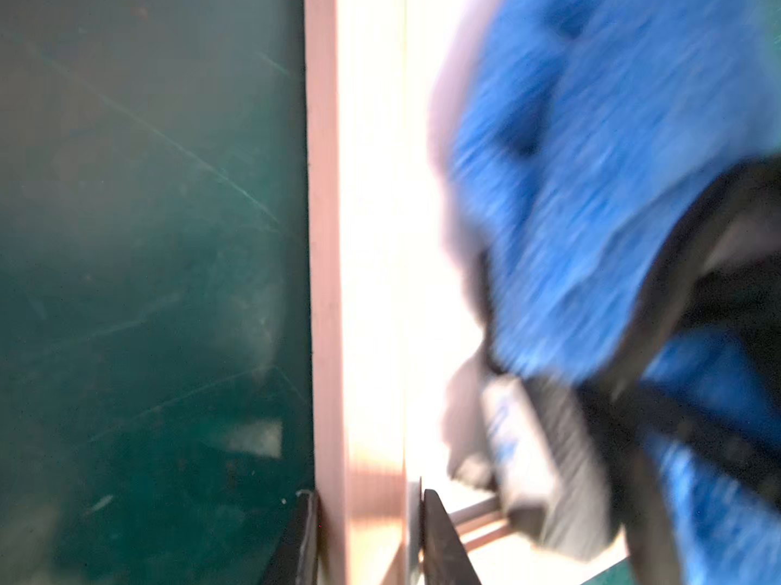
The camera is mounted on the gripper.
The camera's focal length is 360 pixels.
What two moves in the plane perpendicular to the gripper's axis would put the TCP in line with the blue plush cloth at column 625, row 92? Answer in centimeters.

The alignment correction needed for the blue plush cloth at column 625, row 92 in the tool frame is 4.8 cm to the right and 8.6 cm up.

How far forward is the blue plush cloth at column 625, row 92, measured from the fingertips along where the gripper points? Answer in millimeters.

Roughly 13 mm ahead of the tips.

